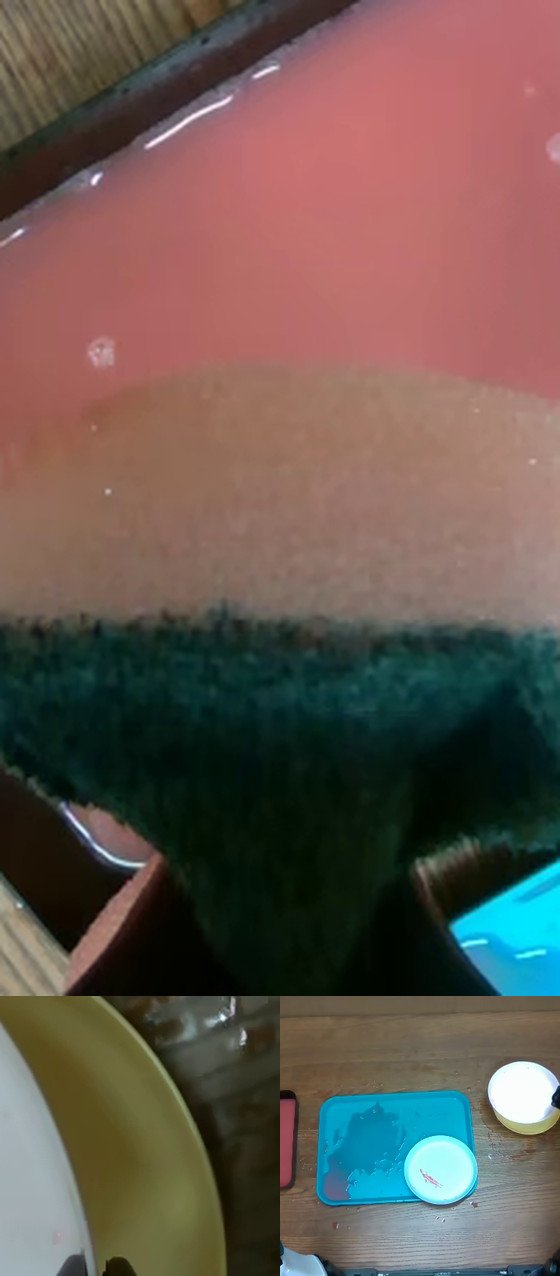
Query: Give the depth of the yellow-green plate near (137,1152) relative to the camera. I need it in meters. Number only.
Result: 0.141
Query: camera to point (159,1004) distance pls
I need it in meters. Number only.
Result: 0.144
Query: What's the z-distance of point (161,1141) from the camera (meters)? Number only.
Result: 0.140
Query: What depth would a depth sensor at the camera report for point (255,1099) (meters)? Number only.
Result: 0.142
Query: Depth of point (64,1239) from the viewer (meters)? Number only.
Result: 0.100
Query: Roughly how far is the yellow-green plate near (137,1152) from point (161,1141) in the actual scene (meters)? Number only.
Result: 0.008
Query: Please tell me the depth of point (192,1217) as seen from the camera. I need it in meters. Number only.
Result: 0.139
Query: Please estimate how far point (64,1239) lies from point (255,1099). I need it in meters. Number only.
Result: 0.072
